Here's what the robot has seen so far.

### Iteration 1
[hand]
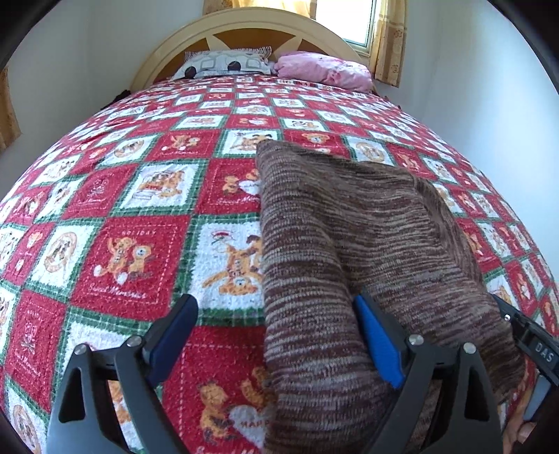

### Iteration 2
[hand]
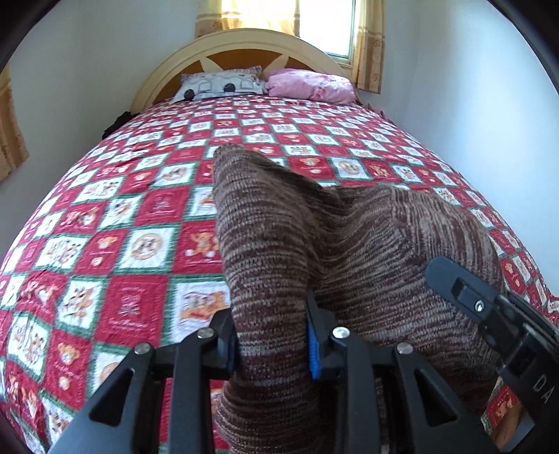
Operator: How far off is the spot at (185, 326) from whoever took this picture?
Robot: 19.1 cm
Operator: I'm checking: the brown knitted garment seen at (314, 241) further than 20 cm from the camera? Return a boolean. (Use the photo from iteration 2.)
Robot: false
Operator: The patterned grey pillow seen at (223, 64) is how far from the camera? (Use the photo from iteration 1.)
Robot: 91.2 cm
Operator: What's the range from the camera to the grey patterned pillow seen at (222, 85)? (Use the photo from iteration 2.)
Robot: 108.5 cm
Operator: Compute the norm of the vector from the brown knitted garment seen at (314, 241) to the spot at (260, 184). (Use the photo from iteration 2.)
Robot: 4.9 cm
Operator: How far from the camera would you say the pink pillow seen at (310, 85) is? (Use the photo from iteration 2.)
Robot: 106.3 cm
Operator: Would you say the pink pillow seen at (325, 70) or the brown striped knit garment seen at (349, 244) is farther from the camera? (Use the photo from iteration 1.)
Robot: the pink pillow
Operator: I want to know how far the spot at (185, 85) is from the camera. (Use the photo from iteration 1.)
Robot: 75.0 cm
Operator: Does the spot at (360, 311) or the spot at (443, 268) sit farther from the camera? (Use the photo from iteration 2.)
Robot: the spot at (360, 311)
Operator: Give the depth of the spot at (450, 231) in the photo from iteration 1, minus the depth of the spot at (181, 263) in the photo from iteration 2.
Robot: -8.9 cm
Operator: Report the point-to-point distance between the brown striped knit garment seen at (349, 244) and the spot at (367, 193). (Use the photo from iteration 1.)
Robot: 6.4 cm
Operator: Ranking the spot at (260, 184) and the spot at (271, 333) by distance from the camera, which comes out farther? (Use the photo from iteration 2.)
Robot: the spot at (260, 184)
